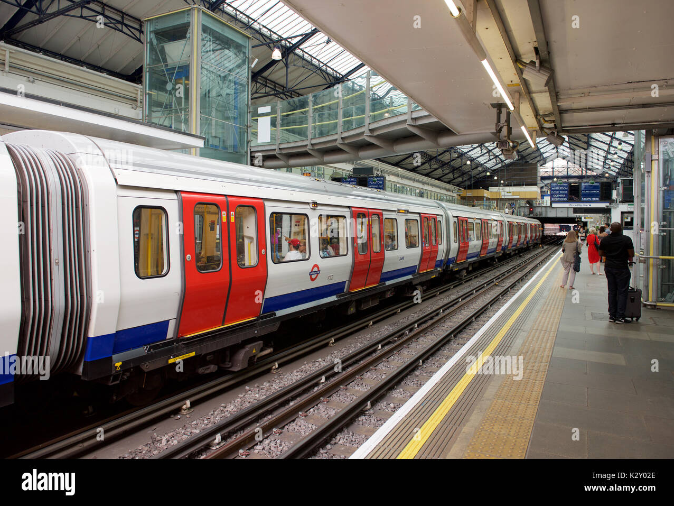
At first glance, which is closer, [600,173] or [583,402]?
[583,402]

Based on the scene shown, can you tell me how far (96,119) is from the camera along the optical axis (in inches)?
332

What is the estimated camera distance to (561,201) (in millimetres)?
30469

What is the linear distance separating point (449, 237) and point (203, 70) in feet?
34.5

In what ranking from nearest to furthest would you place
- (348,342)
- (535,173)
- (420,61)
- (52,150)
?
(52,150) → (420,61) → (348,342) → (535,173)

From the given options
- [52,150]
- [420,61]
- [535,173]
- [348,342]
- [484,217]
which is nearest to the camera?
[52,150]

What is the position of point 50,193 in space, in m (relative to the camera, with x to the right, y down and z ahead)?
(-2.67, -0.56, 3.95)

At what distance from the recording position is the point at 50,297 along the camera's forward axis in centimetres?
389

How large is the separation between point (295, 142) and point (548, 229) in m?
67.1

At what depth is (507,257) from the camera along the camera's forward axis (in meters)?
27.8

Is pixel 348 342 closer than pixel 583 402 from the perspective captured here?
No

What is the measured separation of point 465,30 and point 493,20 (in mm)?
944

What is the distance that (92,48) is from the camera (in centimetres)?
2053

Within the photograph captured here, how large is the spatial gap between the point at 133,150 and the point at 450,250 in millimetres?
12148

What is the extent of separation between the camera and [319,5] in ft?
15.3

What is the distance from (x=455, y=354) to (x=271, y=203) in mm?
3971

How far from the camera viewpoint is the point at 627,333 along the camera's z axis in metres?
7.87

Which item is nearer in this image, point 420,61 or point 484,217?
point 420,61

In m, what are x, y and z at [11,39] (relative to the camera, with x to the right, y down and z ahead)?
(-14.13, -9.26, 18.40)

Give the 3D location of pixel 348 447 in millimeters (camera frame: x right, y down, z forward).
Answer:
(120, 2044, 4456)

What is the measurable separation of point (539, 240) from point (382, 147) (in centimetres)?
3366

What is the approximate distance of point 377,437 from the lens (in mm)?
4326

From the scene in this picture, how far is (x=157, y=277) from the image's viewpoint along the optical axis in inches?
186
